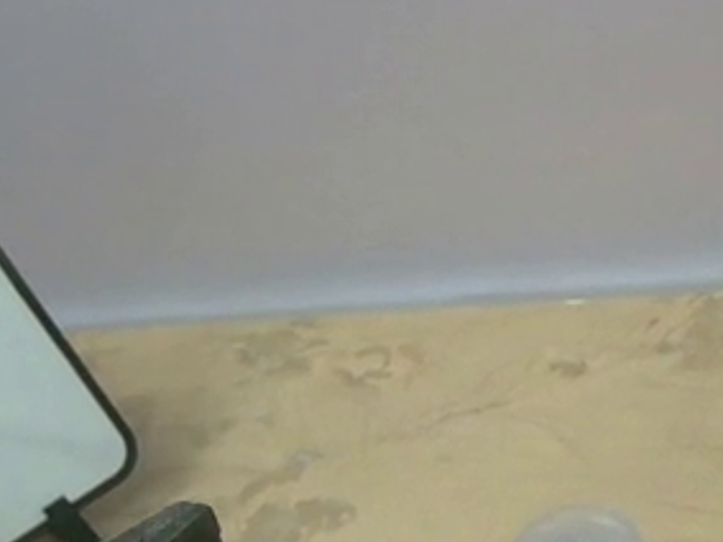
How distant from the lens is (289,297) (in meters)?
0.780

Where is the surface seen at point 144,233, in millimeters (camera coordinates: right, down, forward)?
(-142, -22, 796)

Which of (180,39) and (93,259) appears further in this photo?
(93,259)

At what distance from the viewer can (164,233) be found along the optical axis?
0.791 meters

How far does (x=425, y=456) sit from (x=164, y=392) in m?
0.199

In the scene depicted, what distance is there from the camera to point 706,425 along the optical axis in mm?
557

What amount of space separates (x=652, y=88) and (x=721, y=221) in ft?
0.313

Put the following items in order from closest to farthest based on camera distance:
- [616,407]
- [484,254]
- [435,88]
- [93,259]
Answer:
[616,407]
[435,88]
[484,254]
[93,259]

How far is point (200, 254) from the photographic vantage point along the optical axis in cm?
79.1

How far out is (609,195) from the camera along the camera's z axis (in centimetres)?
68.2

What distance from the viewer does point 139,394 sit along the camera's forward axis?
2.384 ft

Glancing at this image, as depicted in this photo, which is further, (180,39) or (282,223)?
(282,223)

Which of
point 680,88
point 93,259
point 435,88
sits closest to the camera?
point 680,88

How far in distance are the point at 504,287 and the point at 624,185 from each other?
0.106 meters

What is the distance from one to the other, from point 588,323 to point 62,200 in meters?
0.369

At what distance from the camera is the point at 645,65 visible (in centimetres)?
63.2

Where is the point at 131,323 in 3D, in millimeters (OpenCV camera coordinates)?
(-155, 39, 807)

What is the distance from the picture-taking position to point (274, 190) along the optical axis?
2.451 ft

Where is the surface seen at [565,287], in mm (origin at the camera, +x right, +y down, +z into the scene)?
(134, 11, 717)

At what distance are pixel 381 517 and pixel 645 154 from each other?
269 millimetres

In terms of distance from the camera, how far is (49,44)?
2.414 ft

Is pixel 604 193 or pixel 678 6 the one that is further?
pixel 604 193

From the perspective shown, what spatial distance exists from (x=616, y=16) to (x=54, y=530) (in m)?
0.408
